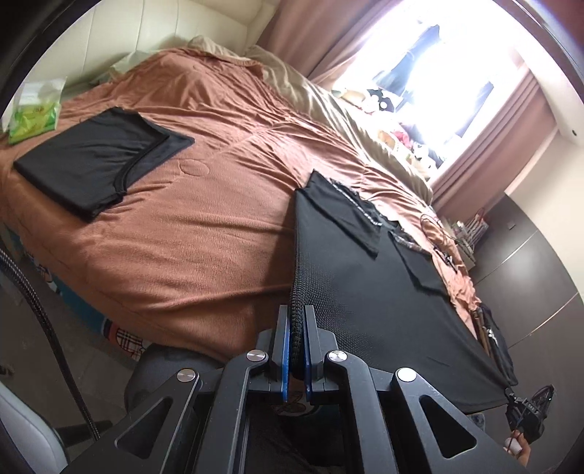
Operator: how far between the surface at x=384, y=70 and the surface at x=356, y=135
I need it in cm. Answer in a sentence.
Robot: The real-world distance between the surface at x=384, y=70 and the surface at x=356, y=135 is approximately 105.2 cm.
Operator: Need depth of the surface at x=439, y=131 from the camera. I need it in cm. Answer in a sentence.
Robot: The surface at x=439, y=131 appears at a camera distance of 167.5 cm.
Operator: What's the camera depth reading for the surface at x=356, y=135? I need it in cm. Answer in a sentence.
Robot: The distance between the lens and the surface at x=356, y=135 is 113.4 cm.
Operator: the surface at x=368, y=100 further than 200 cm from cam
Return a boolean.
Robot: False
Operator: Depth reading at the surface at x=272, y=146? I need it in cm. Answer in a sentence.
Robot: The camera is separated from the surface at x=272, y=146 by 59.8 cm.
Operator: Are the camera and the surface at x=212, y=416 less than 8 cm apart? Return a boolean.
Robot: True
